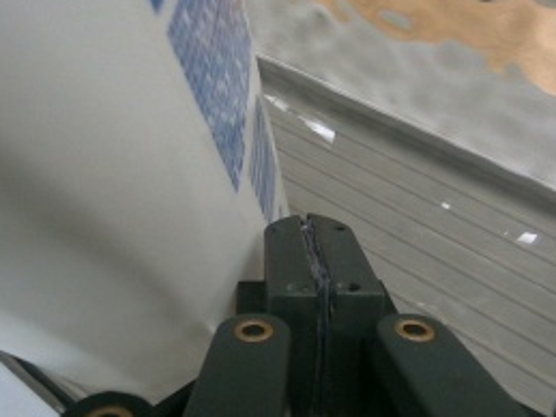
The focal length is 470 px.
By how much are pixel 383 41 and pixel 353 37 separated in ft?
0.041

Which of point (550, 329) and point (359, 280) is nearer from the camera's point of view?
point (359, 280)

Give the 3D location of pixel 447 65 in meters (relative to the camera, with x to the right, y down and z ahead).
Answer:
(0.059, -0.050, 0.167)

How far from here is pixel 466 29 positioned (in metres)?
0.152

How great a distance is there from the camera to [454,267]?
167mm

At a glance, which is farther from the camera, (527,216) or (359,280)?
(527,216)

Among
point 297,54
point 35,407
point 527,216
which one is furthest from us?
point 297,54

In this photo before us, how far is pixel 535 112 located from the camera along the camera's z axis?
16.1 cm

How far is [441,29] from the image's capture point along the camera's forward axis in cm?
15.7

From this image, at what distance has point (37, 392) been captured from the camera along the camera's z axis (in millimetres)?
153

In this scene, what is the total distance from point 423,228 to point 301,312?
0.107 meters

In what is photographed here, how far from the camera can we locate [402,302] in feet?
0.529

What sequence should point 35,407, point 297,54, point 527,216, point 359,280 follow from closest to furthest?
1. point 359,280
2. point 35,407
3. point 527,216
4. point 297,54

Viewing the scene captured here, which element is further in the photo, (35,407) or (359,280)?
(35,407)

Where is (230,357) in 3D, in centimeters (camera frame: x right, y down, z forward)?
(-0.7, 2.1, 6.5)

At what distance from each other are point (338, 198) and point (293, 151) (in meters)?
0.029

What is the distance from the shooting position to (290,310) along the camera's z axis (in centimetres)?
8.0

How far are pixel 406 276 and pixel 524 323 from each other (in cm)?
4.1

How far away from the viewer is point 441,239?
17.2 cm

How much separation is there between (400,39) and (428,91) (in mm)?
23

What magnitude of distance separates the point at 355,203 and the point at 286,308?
0.352 ft

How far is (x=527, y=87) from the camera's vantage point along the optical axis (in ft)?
0.509

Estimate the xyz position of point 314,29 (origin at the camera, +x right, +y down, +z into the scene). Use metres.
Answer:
(0.015, -0.072, 0.191)
